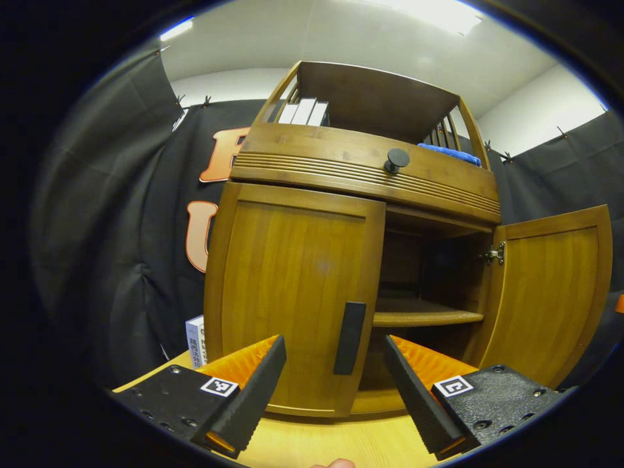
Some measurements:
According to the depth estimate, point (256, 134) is 14.2 in from the camera.
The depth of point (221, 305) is 11.8 in.
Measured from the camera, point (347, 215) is 12.7 in away.
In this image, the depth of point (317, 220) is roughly 12.7 in.
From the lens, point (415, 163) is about 13.4 in away.
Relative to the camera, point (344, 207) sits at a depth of 12.7 in.
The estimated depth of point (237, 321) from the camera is 11.7 in.
